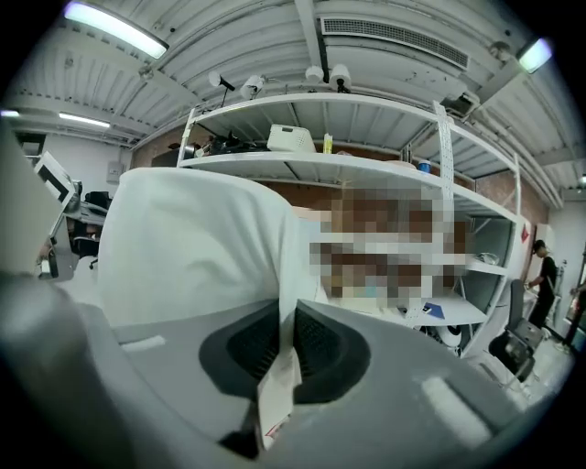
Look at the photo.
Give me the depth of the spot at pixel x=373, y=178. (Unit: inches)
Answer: Looks like 29.5 inches.
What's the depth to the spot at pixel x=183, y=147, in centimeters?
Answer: About 93.3 centimeters from the camera.
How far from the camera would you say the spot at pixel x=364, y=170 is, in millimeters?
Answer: Roughly 655 millimeters from the viewpoint.
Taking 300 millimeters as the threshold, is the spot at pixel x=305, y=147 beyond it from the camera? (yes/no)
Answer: yes
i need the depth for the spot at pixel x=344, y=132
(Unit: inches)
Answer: Depth: 37.9 inches.
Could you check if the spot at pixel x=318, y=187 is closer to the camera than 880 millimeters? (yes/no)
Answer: no
